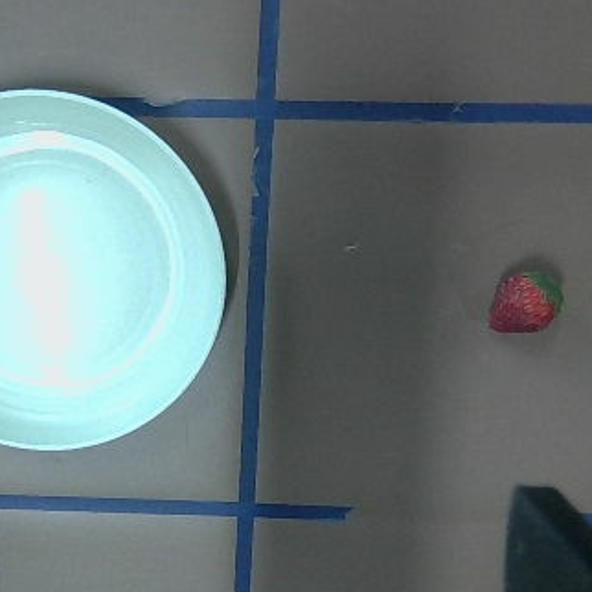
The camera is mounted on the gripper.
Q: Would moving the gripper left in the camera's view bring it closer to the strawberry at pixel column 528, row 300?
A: No
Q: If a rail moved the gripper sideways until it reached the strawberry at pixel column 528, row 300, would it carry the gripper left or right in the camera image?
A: Right
